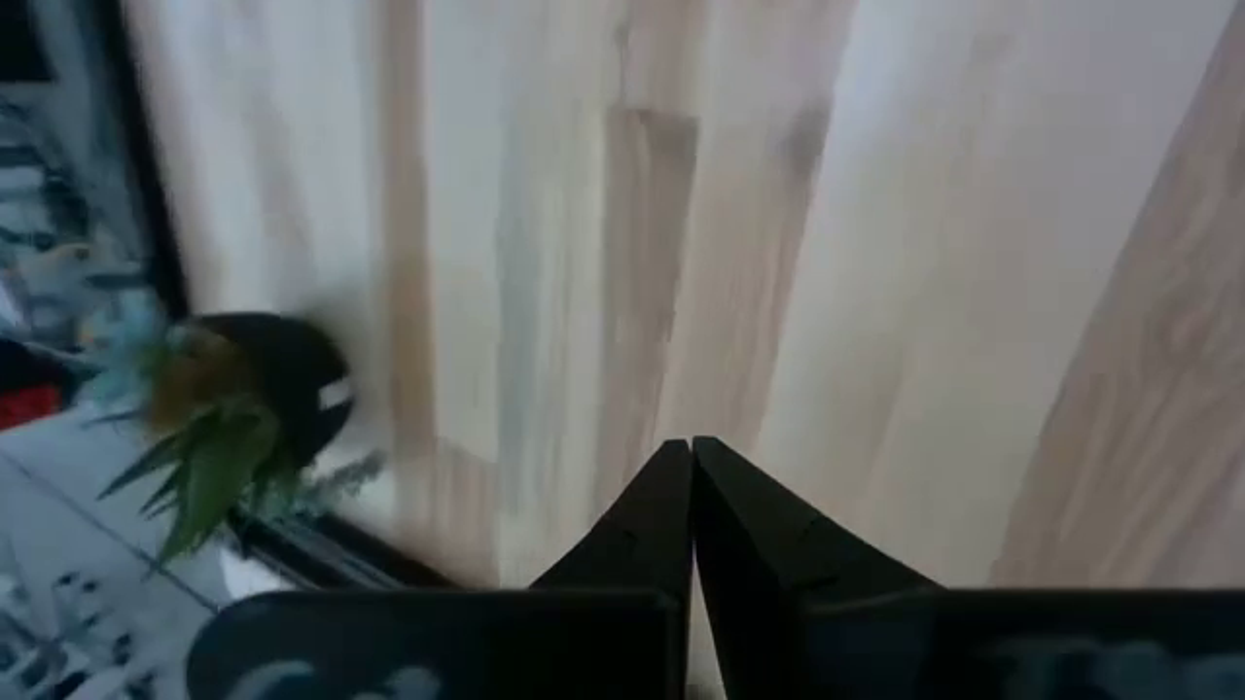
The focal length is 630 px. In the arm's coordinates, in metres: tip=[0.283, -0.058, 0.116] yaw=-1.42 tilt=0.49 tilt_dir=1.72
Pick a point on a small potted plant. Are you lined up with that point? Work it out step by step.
Small potted plant: pixel (226, 382)
Where the gripper would land: (837, 297)
Offset right in the image ≈ -0.266 m
Offset up in the image ≈ -0.059 m
Image right, in the arm's axes = (cos(yaw), sin(yaw)) = (cos(-1.42), sin(-1.42)) = (0.150, -0.989)
Image up, in the arm's axes = (-sin(yaw), cos(yaw)) = (0.989, 0.150)
Move = offset right · image right + offset up · image up = -0.266 · (0.150, -0.989) + (-0.059) · (0.989, 0.150) = (-0.098, 0.254) m
New position = tip + move = (0.283, -0.058) + (-0.098, 0.254) = (0.185, 0.196) m
Length of the move = √((-0.098)² + 0.254²) = 0.272 m
Lined up (within 0.02 m)? 0.272 ≥ 0.02, so no
